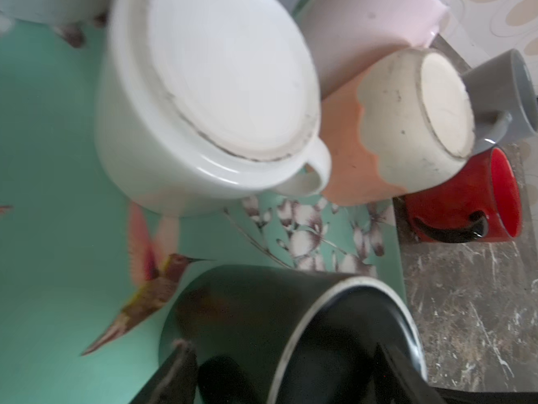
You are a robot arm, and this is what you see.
To increase the gap between the red mug near (471, 208) and the white mug near (208, 106) by moving only the red mug near (471, 208), do I sweep it left or right in the image?
right
If an object sitting exactly at the photo's centre swapped places with the grey mug near (498, 84), which way would that object move, right or left?
right
In a depth image where larger numbers mean farther from the camera, which would have the larger value, the white mug near (208, 106) or the red mug near (471, 208)?
the red mug
If you covered the left half of this photo with your hand, would most of the red mug near (471, 208) still be visible?
yes
To crop the red mug near (471, 208) out of the photo while keeping the grey mug near (498, 84), which edge should you trim from: top or bottom?
bottom
